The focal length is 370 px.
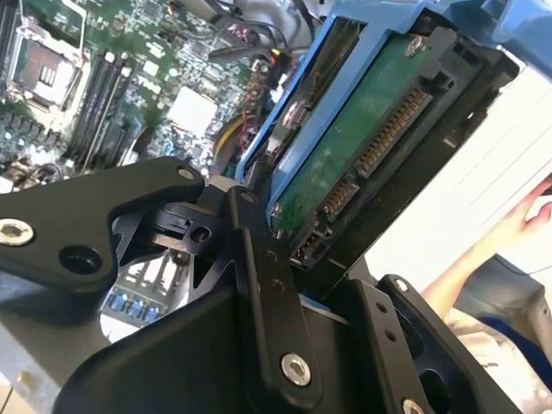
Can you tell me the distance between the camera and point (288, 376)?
6.3 centimetres

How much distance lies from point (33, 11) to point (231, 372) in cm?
46.5

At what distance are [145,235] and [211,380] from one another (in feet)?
0.17

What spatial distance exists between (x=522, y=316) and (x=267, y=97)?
1.08 m

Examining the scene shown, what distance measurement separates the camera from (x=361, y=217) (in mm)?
100

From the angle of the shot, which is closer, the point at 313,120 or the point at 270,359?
the point at 270,359

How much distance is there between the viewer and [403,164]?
0.09 metres

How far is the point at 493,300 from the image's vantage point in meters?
1.04

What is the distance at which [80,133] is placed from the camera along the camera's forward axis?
0.45 meters

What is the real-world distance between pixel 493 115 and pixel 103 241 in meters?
0.52

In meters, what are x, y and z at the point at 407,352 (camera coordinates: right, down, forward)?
(0.031, 0.035, 0.087)

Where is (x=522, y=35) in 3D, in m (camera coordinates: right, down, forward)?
(0.047, -0.033, 0.069)

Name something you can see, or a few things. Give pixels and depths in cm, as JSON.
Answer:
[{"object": "disk", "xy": [367, 143], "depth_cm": 9.5}]

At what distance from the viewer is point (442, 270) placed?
0.61 meters

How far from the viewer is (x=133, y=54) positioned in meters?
0.40

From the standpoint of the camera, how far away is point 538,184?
569 mm

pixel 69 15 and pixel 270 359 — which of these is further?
pixel 69 15

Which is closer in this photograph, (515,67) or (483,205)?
(515,67)
